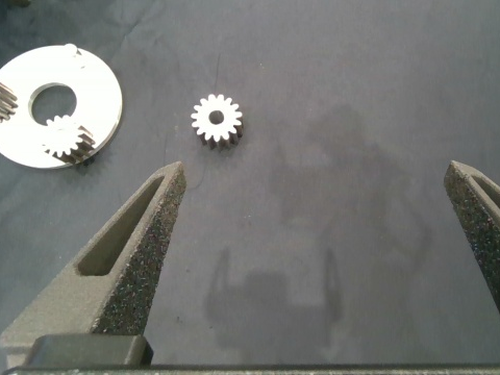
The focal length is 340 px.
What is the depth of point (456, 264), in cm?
35.0
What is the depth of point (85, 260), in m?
0.081
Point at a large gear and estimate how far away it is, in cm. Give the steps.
Position in the image: (218, 118)
Edge pixels: (217, 96), (217, 146)
Size in pixels = 146 - 96 = 50 px
Physical size: about 5.3 cm
Depth = focal length * physical size / size in pixels = 340 * 5.3 / 50 = 36.0 cm
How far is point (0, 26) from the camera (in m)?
0.379
